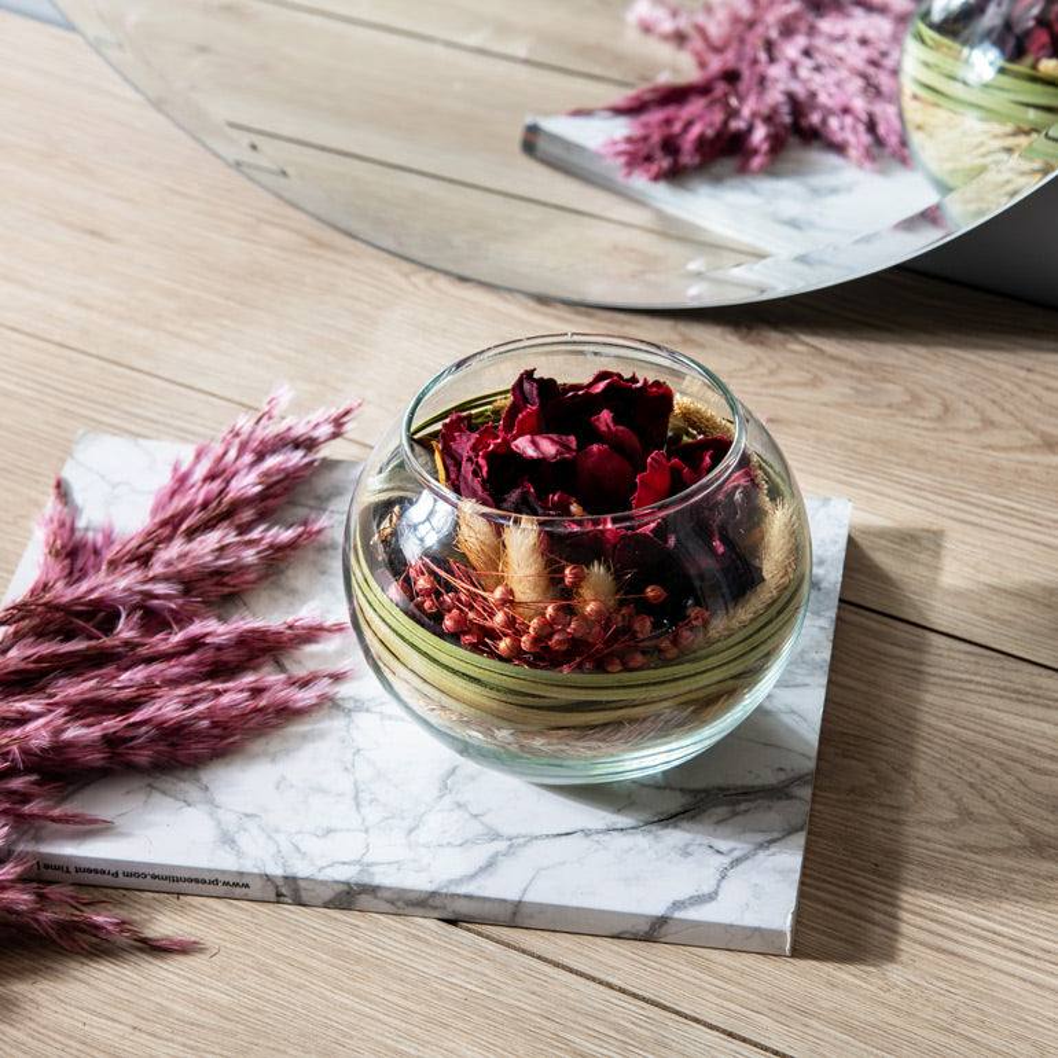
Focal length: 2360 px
Operator: Find the depth of the marble patterned book at (448, 805). (in centimeters) Return JSON.
Robot: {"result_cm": 74.7}
Operator: Tell me the distance from the viewpoint to the pink peppercorn berry cluster. (in centimeters) Return JSON.
Robot: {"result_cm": 67.6}
Operator: Distance, the round glass vase at (531, 581) to the dried red rose at (559, 444)? (in centimeters) Return JSON.
Robot: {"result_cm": 4.5}
Operator: Depth to the dried red rose at (559, 444), please. (in centimeters) Return JSON.
Robot: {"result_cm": 69.2}
Operator: What distance separates the glass vase rim at (581, 518) from the camera? (in centimeters) Return JSON.
Robot: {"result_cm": 66.6}
Operator: how far away is the round glass vase at (531, 581) from the camera in this shot
(in centimeters) Return JSON.
Robot: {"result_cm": 67.3}
Operator: does the surface at (792, 521) sit closer to the lens than the surface at (819, 493) does
Return JSON.
Robot: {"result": true}
Operator: Is distance camera to the surface at (285, 855) smaller than 30 cm? Return JSON.
Robot: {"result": false}
